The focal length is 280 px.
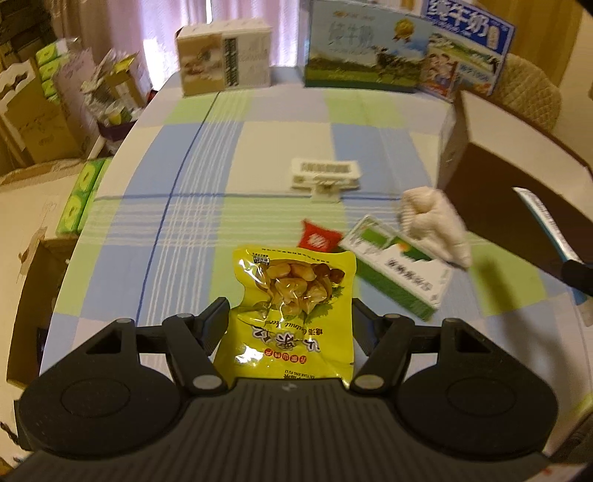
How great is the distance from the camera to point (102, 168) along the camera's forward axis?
2.033 ft

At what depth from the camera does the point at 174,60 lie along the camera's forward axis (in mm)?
1193

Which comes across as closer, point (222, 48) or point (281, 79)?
point (222, 48)

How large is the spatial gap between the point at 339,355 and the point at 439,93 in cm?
68.8

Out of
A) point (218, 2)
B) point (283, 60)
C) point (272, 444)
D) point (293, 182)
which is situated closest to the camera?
point (272, 444)

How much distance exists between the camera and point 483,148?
0.230m

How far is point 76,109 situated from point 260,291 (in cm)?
113.1

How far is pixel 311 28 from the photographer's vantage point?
40.9cm

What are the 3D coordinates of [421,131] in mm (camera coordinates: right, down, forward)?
(247, -194, 450)

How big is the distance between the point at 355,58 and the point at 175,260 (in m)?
0.504

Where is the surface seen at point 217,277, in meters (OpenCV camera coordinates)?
(-0.071, 0.041, 0.265)

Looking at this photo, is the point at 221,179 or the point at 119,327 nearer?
the point at 119,327

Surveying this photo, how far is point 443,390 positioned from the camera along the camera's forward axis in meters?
0.051

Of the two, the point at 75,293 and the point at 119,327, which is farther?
the point at 75,293

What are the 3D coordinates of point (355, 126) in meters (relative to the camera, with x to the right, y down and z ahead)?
(0.114, -0.185, 0.437)

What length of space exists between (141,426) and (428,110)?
0.656 metres

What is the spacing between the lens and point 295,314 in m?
0.143

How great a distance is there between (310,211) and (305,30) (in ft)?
1.253

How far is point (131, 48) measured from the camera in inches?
42.06

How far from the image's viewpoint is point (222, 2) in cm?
97.7

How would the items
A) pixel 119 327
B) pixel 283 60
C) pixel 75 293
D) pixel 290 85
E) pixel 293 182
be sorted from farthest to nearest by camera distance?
1. pixel 283 60
2. pixel 290 85
3. pixel 293 182
4. pixel 75 293
5. pixel 119 327

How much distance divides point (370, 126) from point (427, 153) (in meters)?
0.110

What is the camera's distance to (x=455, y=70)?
485mm
